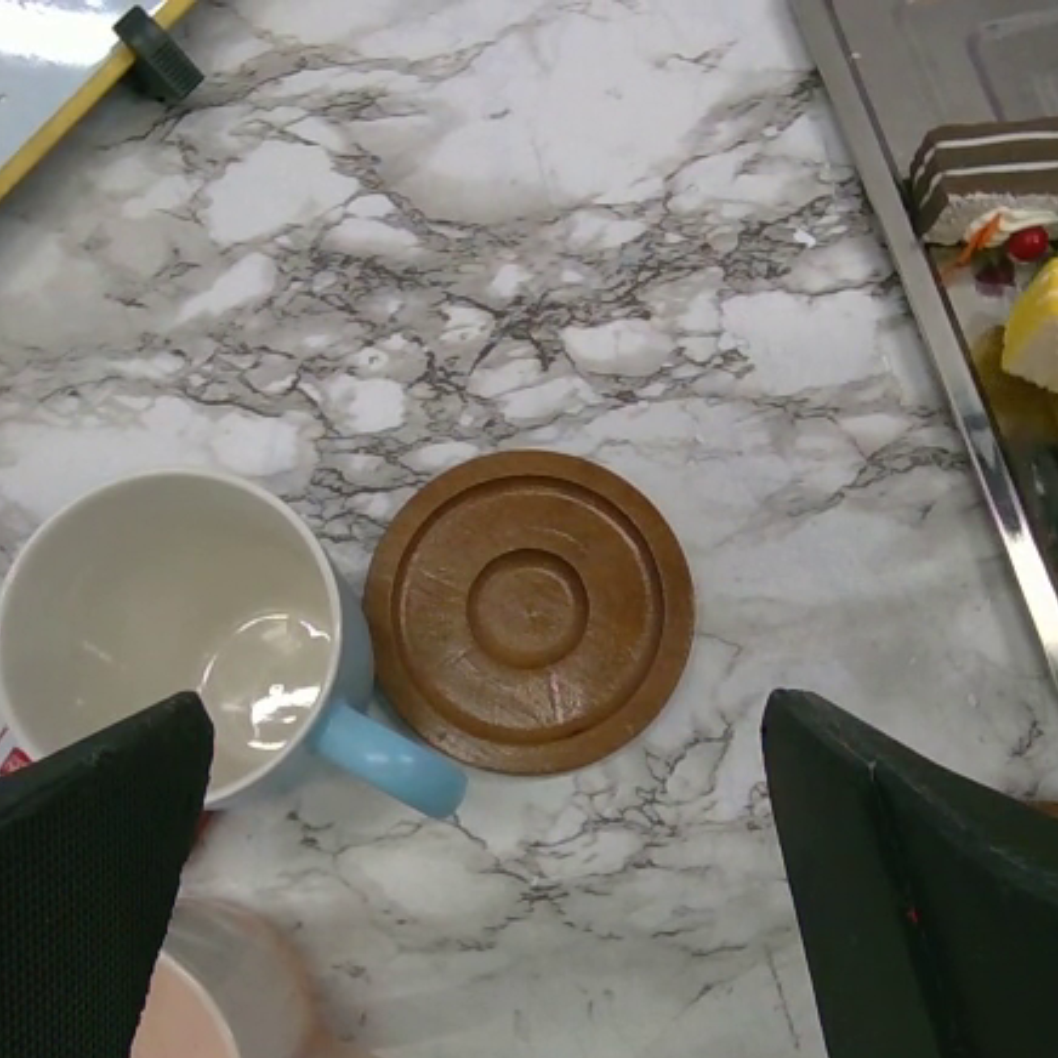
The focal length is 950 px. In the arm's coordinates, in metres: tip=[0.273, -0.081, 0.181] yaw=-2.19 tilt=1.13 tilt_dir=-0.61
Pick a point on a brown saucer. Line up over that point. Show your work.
Brown saucer: pixel (532, 612)
Where the gripper would land: (520, 780)
Error right in the picture ~ 0.004 m
Error up in the picture ~ 0.055 m
Picture right, in the arm's axes = (cos(yaw), sin(yaw)) = (cos(-2.19), sin(-2.19)) = (-0.580, -0.814)
Picture up, in the arm's axes = (-sin(yaw), cos(yaw)) = (0.814, -0.580)
Move = error right * picture right + error up * picture up = 0.004 * (-0.580, -0.814) + 0.055 * (0.814, -0.580) = (0.042, -0.035) m
Target = tip + move = (0.273, -0.081) + (0.042, -0.035) = (0.315, -0.116) m
Length of the move = sqrt(0.042**2 + (-0.035)**2) = 0.055 m
Lined up before moving (within 0.02 m)? 0.055 >= 0.02, so no
